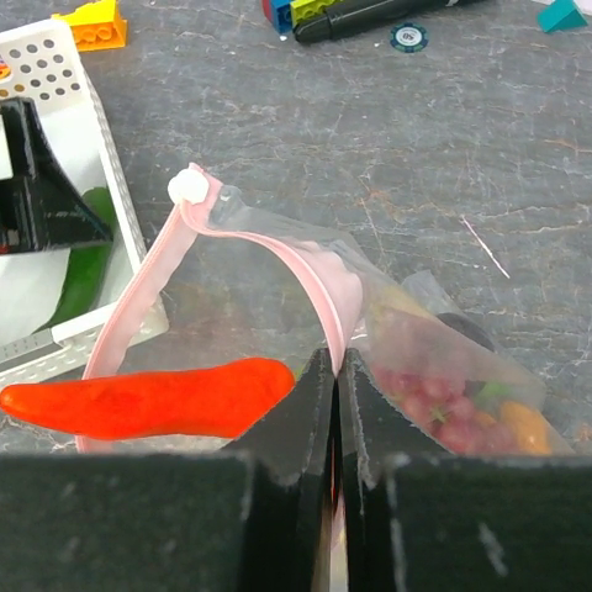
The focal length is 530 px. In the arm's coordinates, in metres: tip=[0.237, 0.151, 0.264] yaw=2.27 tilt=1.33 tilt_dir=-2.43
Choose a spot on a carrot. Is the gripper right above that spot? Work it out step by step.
Carrot: pixel (209, 401)
Spot straight below the gripper: (350, 472)
Offset right in the picture ≈ -0.063 m
Offset up in the picture ≈ 0.012 m
Picture right, in the arm's axes = (cos(yaw), sin(yaw)) = (cos(2.27), sin(2.27)) = (-0.644, 0.765)
Picture up, in the arm's axes = (-sin(yaw), cos(yaw)) = (-0.765, -0.644)
Move = offset right × picture right + offset up × picture up = -0.063 × (-0.644, 0.765) + 0.012 × (-0.765, -0.644) = (0.031, -0.056) m
Goal = tip + move = (0.237, 0.151) + (0.031, -0.056) = (0.268, 0.095) m
Length of the move = √(0.031² + (-0.056)²) = 0.064 m
Lined up (within 0.02 m)? 0.064 ≥ 0.02, so no
